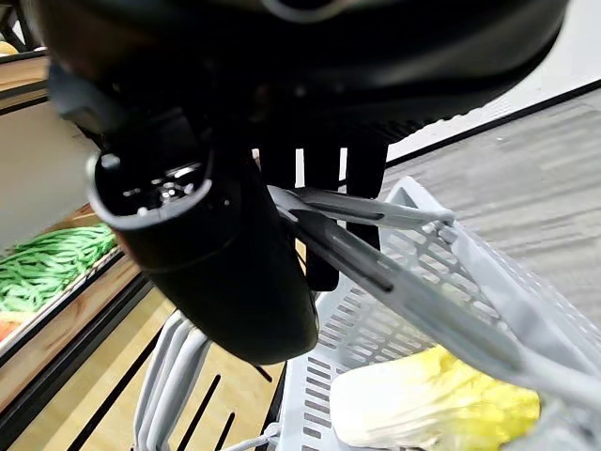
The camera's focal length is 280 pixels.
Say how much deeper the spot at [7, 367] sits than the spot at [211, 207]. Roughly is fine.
0.32 meters.
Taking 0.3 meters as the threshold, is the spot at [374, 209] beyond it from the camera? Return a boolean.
False
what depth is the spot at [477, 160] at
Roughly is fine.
1.37 meters.
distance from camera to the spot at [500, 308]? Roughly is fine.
0.13 meters.
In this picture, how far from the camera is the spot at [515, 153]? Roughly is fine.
1.24 meters.
